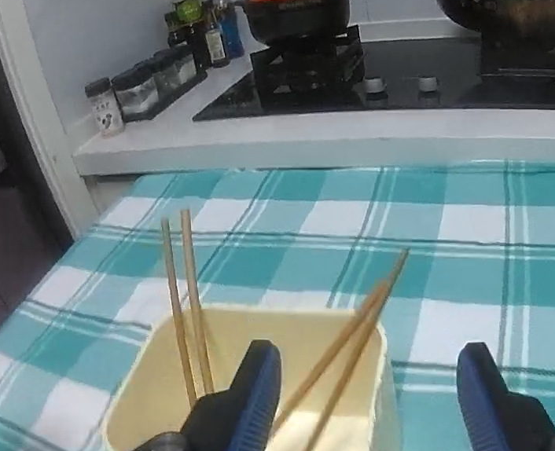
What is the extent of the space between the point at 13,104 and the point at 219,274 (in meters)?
0.558

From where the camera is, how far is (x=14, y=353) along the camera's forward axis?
52.4cm

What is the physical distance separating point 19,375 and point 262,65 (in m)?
0.694

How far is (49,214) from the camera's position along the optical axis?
919 millimetres

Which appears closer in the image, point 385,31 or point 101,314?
point 101,314

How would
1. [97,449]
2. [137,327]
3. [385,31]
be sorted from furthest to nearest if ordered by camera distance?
1. [385,31]
2. [137,327]
3. [97,449]

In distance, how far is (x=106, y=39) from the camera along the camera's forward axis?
94.2cm

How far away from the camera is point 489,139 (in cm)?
57.9

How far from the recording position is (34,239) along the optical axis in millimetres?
1019

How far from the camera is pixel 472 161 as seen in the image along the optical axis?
604 mm

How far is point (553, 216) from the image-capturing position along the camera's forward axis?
1.624 ft

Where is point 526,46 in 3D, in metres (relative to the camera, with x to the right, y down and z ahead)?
(0.413, -0.310, 0.703)

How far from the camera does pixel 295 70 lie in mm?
884

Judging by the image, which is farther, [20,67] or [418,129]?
[20,67]

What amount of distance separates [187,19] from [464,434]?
3.550ft

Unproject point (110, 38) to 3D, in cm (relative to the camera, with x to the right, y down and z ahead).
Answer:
(-37.5, -39.6, 94.9)

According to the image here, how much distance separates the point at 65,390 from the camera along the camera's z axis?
0.459 meters

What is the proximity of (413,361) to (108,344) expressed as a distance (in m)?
0.326

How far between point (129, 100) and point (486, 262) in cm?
74.4

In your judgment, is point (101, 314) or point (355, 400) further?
point (101, 314)

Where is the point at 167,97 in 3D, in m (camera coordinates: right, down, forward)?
(-0.242, -0.269, 0.993)

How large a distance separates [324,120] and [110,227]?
37.0cm

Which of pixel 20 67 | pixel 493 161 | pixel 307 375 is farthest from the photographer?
pixel 20 67
